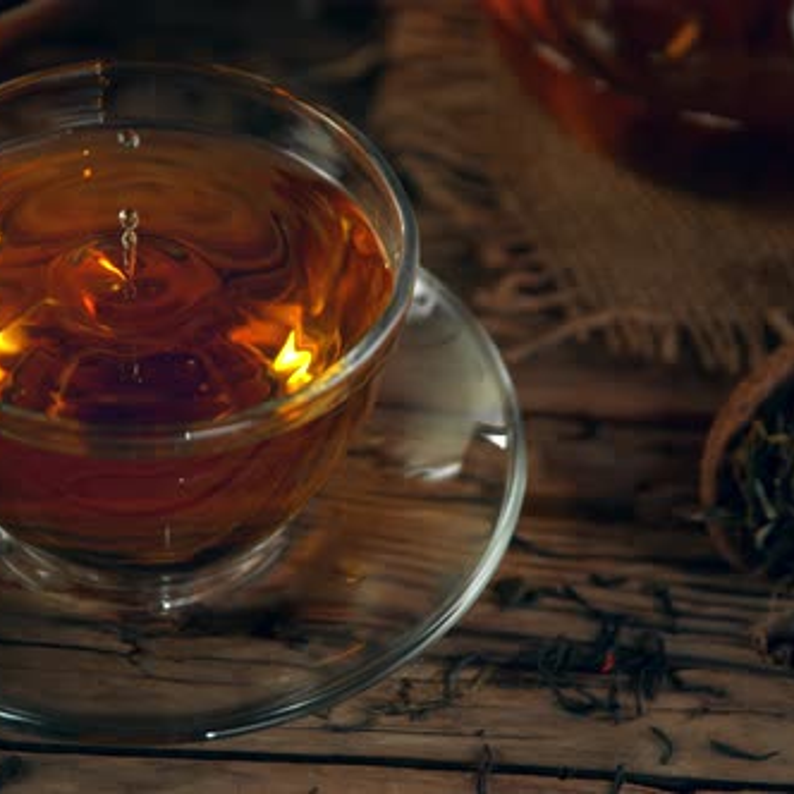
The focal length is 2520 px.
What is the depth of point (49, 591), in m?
0.446
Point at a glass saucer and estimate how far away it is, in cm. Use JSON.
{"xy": [137, 663], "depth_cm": 43.4}
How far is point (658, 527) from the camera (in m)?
0.479
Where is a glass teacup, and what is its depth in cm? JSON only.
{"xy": [130, 307], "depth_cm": 44.6}
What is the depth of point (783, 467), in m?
0.470
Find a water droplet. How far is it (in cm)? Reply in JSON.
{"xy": [127, 247], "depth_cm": 45.3}
